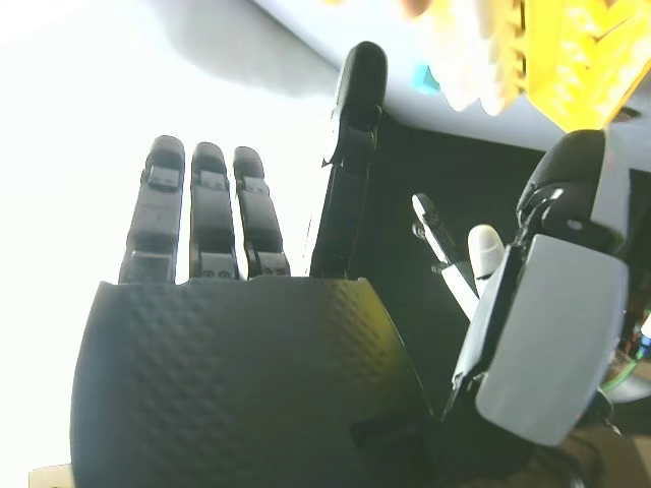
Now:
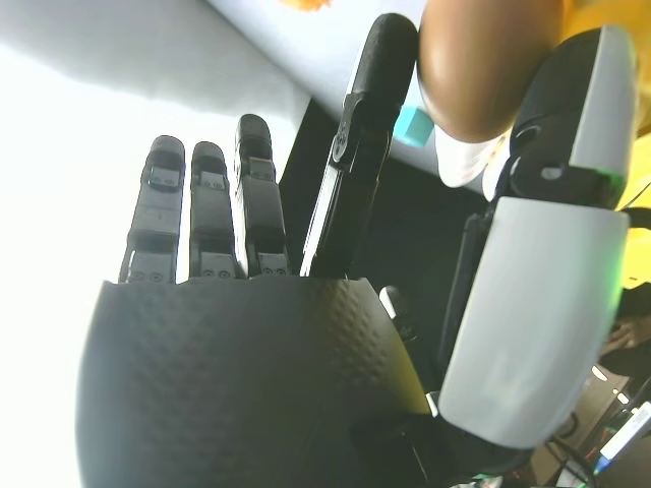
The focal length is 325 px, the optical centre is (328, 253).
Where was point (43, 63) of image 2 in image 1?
[196, 66]
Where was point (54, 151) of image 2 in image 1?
[199, 119]
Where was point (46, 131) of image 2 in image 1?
[196, 106]
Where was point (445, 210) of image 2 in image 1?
[476, 168]
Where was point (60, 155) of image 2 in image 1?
[202, 121]
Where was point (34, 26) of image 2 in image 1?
[192, 45]
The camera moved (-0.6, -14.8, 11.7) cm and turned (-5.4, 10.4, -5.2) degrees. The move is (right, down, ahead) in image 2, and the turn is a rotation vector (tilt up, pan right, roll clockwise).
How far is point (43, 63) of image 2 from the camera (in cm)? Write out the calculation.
Match in image 1: (196, 66)
Lens distortion: too large to triangulate
Estimated depth ≈ 21.0 cm
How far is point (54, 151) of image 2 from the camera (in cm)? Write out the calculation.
Match in image 1: (199, 119)
Lens distortion: too large to triangulate
Estimated depth ≈ 23.7 cm
